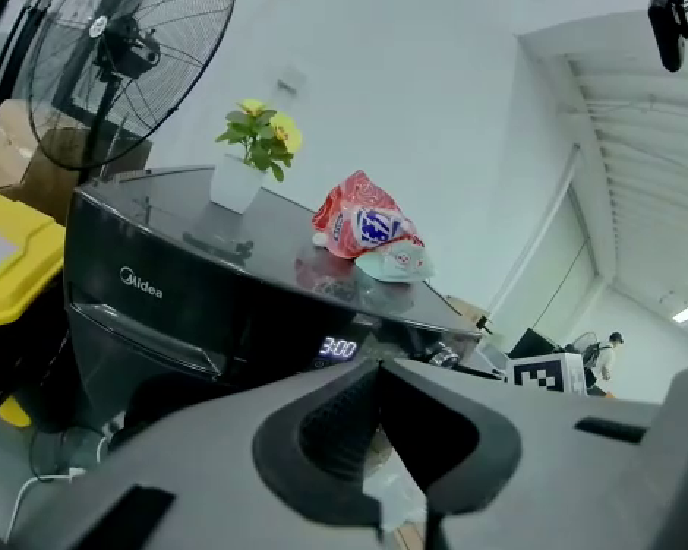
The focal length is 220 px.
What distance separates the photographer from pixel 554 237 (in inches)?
70.41

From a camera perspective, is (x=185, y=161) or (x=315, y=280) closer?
(x=315, y=280)

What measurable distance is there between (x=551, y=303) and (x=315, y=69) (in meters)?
3.895

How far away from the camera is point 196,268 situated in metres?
0.173

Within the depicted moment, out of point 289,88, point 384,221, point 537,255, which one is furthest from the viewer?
point 537,255

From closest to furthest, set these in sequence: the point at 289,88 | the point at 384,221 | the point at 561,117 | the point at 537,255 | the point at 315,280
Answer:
the point at 315,280
the point at 384,221
the point at 289,88
the point at 561,117
the point at 537,255

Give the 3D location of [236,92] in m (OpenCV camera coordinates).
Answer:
(-0.432, -0.671, 0.647)

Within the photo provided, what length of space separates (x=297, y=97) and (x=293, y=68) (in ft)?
0.403

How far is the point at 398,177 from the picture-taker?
0.952 meters

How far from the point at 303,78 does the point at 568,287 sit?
4326 millimetres

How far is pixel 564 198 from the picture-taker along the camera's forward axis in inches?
61.81

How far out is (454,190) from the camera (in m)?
1.054

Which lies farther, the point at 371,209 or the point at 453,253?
the point at 453,253

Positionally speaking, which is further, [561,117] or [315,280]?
[561,117]

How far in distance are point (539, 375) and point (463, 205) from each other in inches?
46.40

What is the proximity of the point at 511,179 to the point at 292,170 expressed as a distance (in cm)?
134.9

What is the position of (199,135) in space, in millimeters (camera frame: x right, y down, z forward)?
(-573, -518, 690)

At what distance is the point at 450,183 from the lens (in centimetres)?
102.5

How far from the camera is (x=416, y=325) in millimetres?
268

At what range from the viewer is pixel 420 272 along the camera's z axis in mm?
365

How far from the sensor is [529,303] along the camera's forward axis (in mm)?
2177

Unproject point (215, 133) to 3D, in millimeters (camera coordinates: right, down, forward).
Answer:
(-510, -526, 705)

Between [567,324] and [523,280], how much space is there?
10.715 feet
